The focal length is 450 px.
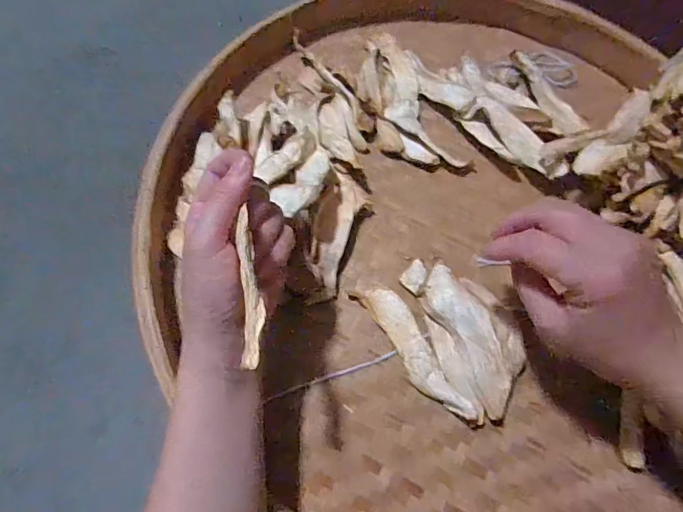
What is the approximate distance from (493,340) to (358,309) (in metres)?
0.109

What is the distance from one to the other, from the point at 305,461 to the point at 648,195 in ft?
1.146

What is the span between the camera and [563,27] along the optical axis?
49.9 cm

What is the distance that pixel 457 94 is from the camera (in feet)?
1.503

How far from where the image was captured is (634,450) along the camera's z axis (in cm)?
35.8

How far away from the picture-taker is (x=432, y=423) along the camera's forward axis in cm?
36.4

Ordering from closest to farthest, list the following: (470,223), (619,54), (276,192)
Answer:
(276,192) < (470,223) < (619,54)

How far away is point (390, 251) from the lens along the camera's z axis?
406 millimetres

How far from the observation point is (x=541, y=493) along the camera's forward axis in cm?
35.8

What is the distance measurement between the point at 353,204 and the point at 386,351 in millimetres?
132

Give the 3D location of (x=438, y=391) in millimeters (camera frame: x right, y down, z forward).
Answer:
(75, 105, 356)

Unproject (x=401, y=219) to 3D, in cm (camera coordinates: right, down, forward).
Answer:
(5.5, -3.4, 42.1)

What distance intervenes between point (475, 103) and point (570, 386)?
0.268 m

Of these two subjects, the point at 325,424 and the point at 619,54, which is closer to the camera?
the point at 325,424

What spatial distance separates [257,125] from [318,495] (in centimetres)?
31.6

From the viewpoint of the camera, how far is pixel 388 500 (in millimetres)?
343

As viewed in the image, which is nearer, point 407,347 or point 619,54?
point 407,347

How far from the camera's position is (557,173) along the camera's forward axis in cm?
41.3

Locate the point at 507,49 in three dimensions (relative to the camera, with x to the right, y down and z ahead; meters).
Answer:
(0.184, -0.231, 0.518)

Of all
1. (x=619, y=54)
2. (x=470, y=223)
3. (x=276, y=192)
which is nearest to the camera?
(x=276, y=192)

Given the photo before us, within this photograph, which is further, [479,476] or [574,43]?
[574,43]

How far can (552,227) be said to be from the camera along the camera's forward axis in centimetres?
27.8

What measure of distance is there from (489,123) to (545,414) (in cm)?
26.6
